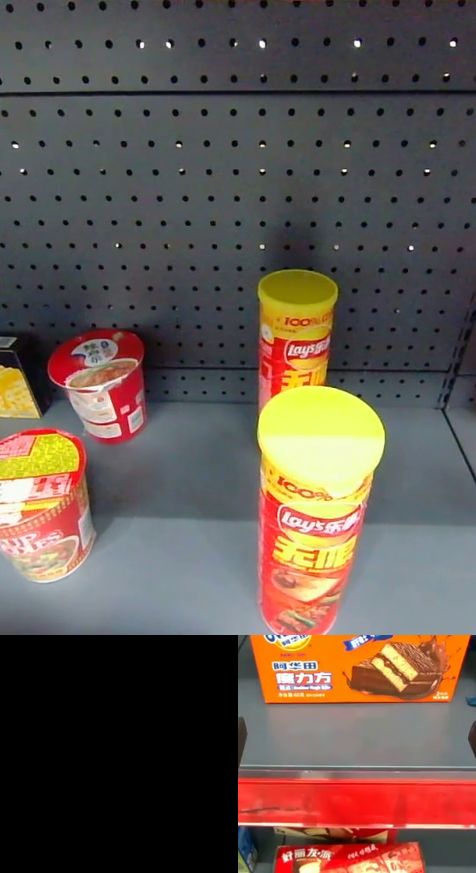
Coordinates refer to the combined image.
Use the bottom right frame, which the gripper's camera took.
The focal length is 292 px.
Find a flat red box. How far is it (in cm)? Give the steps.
Pixel: (350, 867)
Edge pixels: (274, 866), (424, 866)
Span in the image = 424 - 274 = 150 px
True span ≈ 24.7 cm
Depth = focal length × true span / span in the image = 292 × 24.7 / 150 = 48.1 cm
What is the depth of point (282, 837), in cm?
61.9
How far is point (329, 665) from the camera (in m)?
0.255
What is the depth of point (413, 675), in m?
0.260
